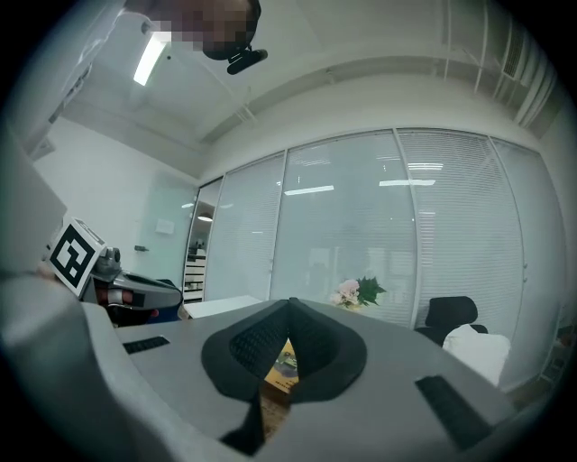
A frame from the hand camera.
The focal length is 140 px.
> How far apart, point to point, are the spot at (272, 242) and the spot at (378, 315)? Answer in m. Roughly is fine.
Straight line: 0.97 m.
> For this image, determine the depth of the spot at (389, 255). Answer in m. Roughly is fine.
Maybe 0.75 m.
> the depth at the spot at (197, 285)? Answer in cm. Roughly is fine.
230 cm or so.
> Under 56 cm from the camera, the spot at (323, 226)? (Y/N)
N
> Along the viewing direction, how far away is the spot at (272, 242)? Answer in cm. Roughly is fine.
The camera is 119 cm from the spot at (272, 242).
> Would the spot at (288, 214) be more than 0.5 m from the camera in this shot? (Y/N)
Y
